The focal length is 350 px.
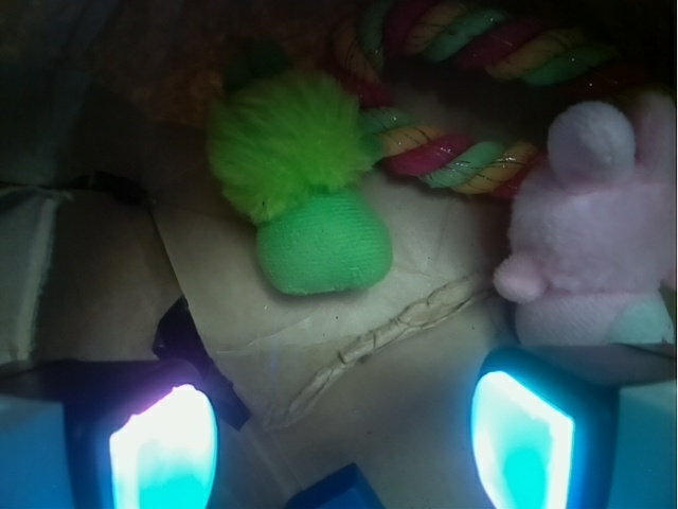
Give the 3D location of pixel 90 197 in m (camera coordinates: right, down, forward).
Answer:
(-0.087, -0.023, 0.127)

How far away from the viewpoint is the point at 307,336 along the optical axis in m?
0.12

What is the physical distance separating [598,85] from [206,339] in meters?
0.15

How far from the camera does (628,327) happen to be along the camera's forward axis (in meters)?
0.08

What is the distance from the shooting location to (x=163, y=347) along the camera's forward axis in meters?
0.12

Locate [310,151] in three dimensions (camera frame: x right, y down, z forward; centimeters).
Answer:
(-0.3, -2.7, 8.9)

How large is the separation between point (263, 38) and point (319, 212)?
6.6 cm

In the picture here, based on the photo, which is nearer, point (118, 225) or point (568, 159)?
point (568, 159)

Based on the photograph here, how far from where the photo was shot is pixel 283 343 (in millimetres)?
118

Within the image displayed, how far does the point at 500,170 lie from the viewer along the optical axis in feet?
0.35

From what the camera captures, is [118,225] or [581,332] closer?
[581,332]

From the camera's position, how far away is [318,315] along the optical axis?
12.1cm

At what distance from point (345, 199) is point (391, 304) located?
0.150 feet

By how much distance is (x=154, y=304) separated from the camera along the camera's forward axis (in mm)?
125

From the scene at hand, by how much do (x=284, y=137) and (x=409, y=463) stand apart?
118 mm

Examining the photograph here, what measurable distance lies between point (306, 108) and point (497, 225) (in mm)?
78

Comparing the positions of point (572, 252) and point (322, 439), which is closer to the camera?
point (572, 252)

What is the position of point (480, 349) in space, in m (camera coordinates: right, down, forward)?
(0.056, 0.032, 0.122)

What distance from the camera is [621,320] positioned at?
8.0 centimetres

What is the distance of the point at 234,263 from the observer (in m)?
0.12

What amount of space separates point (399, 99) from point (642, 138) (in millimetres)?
76
